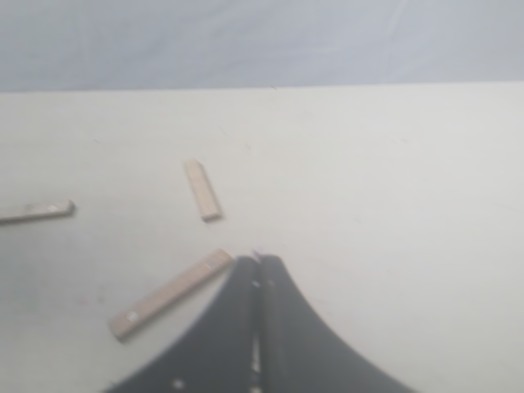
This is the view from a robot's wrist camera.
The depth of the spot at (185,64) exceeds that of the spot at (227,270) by 46.9 cm.
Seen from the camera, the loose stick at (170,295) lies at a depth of 33.0 cm.
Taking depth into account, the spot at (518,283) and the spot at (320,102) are 37.2 cm apart.
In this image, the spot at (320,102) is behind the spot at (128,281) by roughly 26.5 cm.
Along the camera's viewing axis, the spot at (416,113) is 56.9 cm out.
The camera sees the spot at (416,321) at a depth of 30.6 cm.
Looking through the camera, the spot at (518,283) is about 32.9 cm away.
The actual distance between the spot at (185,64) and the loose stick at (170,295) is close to 60.0 cm.
